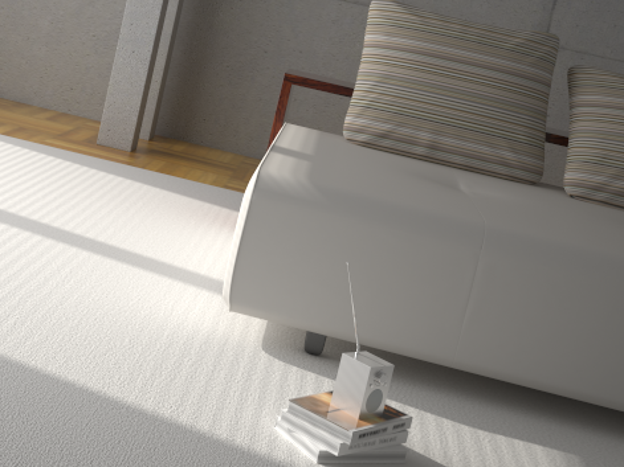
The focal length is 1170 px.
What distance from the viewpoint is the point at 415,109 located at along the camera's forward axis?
464 cm

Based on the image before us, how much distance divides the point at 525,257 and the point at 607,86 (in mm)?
1649

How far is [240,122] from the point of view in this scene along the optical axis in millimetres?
7383

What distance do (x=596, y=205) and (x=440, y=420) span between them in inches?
60.4

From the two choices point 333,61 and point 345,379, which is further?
point 333,61

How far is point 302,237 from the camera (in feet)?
11.3

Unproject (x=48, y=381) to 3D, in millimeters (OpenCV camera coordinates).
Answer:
(-636, 359, 2831)

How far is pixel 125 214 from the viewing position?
4.86 meters

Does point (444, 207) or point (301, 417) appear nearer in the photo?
point (301, 417)

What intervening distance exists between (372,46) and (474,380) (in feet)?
5.29

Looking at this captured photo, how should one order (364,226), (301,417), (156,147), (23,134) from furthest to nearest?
(156,147) → (23,134) → (364,226) → (301,417)

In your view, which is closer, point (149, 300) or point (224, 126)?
point (149, 300)

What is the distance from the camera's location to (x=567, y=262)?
344 cm

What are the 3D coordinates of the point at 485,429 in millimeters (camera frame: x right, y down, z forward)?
(462, 524, 3336)

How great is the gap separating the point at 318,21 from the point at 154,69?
108 cm

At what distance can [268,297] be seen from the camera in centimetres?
347

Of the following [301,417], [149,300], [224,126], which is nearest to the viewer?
[301,417]

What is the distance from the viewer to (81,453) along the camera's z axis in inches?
98.1

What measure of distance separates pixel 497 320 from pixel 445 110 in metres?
1.39

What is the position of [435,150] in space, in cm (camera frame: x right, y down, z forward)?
(48, -33, 464)

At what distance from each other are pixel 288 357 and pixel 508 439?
652 millimetres

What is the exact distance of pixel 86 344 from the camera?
3162 mm

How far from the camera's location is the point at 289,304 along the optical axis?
3477 mm
